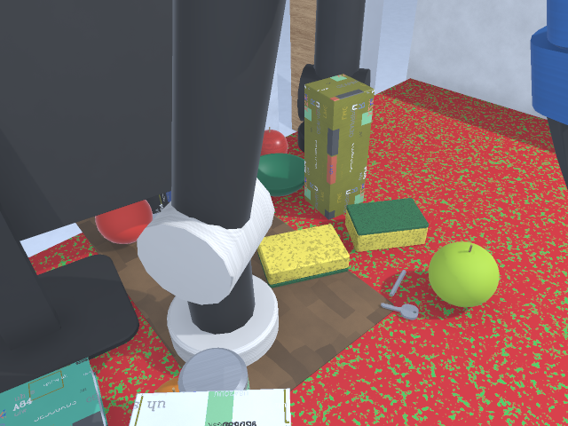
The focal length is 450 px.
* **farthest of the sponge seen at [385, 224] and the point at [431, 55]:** the point at [431, 55]
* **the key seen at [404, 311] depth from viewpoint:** 55.0 centimetres
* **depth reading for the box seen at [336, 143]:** 62.4 centimetres
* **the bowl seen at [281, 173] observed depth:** 80.1 centimetres
